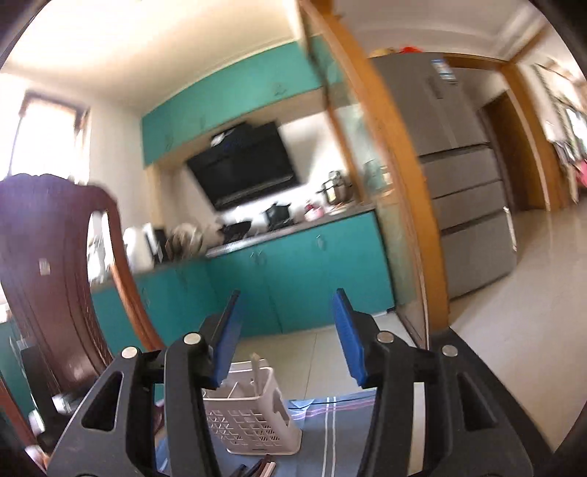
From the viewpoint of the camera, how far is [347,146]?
1.698 m

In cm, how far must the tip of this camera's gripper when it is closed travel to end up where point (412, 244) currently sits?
89.8

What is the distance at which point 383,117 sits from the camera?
37.05 inches

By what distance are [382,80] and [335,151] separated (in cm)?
84.9

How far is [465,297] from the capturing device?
1.188m

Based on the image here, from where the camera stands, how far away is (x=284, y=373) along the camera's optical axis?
3.700 ft

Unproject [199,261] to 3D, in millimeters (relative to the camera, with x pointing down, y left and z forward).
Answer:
(169, 677, 1557)

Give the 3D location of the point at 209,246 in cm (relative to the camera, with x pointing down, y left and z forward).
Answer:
(7.8, 73.9, 194.4)

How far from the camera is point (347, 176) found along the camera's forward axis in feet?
6.275

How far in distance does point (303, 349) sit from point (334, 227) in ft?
2.767

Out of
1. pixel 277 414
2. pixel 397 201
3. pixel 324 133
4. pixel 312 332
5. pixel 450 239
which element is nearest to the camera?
pixel 277 414

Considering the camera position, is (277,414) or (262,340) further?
(262,340)

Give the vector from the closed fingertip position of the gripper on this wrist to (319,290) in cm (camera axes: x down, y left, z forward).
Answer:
(33.0, -19.7, 141.6)

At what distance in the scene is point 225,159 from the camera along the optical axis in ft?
5.917

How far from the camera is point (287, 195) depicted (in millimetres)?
2031

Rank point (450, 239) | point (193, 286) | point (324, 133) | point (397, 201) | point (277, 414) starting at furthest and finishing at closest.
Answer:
point (324, 133) → point (193, 286) → point (450, 239) → point (397, 201) → point (277, 414)

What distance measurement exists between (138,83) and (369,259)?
252.3 cm

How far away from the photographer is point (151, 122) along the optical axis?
1756 mm

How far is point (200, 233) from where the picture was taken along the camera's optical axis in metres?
1.726

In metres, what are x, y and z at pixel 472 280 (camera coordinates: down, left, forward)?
(0.297, -1.268, 1.177)

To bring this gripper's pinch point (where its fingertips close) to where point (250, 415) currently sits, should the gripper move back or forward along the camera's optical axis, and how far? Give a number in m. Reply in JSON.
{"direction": "forward", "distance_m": 0.109}

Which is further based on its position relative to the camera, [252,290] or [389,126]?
[252,290]

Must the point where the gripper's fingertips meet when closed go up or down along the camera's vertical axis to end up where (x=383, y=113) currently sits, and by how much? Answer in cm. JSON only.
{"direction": "up", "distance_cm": 66.2}

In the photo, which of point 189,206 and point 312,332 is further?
point 189,206

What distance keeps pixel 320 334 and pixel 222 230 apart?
3.643ft

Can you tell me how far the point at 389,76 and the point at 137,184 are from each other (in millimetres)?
2241

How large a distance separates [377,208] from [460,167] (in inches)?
26.64
